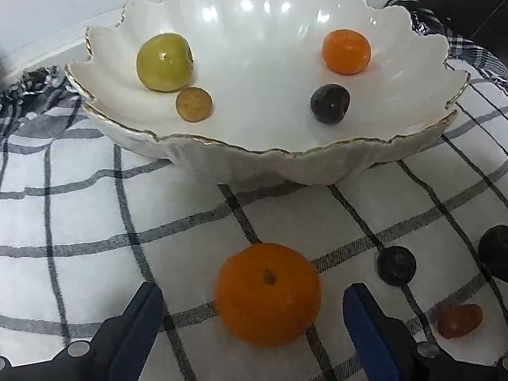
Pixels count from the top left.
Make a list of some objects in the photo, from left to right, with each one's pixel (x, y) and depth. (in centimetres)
- yellow-green grape: [165, 62], 21.5 cm
- small brown fruit: [193, 104], 20.8 cm
- small orange fruit: [267, 294], 12.1 cm
- dark blueberry: [329, 103], 20.3 cm
- small orange fruit: [344, 51], 24.0 cm
- dark blueberry: [396, 265], 15.0 cm

